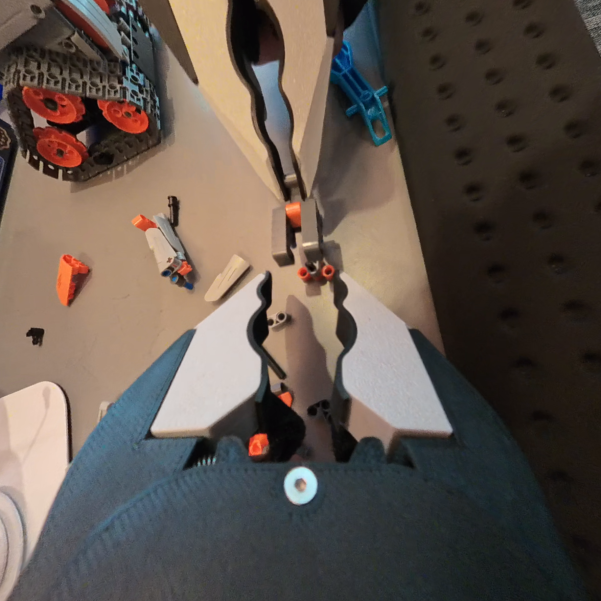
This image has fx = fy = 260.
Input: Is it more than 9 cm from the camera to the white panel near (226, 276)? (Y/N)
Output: Y
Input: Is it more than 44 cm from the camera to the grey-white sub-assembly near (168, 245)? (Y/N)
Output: N
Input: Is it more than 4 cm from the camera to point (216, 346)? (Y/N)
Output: Y
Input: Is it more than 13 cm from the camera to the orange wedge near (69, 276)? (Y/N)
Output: Y
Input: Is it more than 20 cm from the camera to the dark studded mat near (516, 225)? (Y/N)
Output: N
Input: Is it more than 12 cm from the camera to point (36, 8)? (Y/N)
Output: Y
